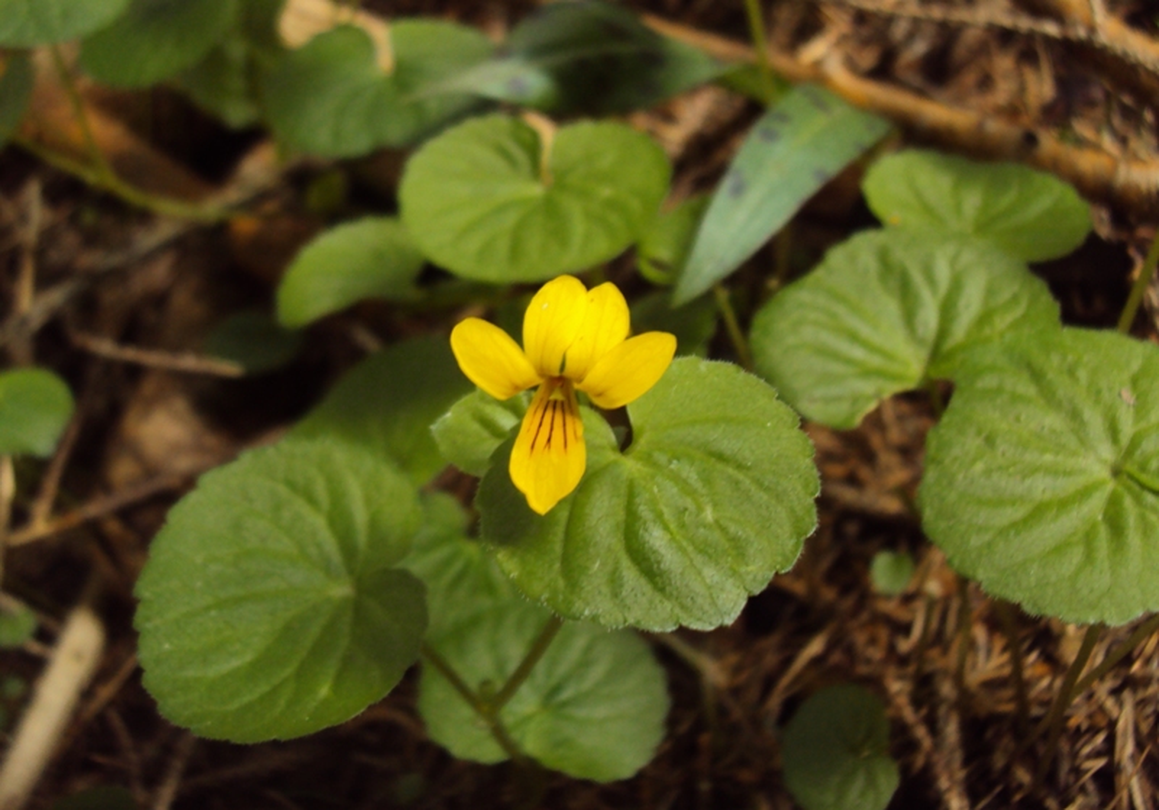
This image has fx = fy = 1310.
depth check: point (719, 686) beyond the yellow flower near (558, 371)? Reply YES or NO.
YES
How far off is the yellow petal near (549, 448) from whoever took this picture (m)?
about 0.095 m
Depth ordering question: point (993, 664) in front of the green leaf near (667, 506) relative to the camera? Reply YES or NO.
NO
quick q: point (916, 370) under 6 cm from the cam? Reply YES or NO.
NO
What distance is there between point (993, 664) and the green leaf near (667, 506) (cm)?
about 4.6 cm
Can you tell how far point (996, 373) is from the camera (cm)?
about 10.9 cm
